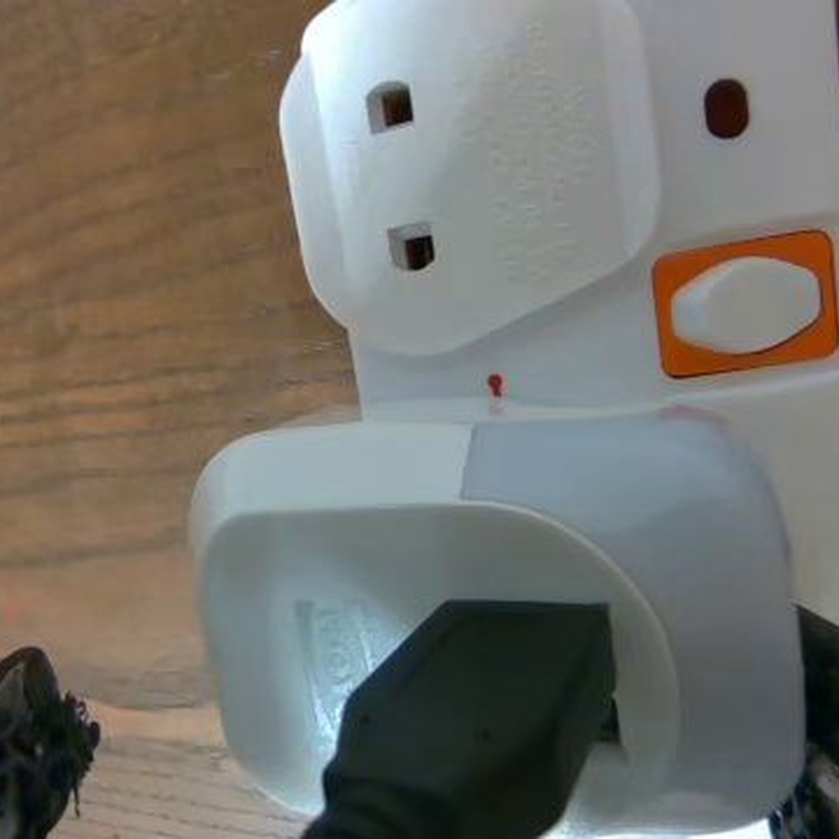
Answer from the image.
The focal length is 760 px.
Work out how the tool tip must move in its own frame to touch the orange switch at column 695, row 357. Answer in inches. 1.6 right, then 1.5 up, then 0.7 forward
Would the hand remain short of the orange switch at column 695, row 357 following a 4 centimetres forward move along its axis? no
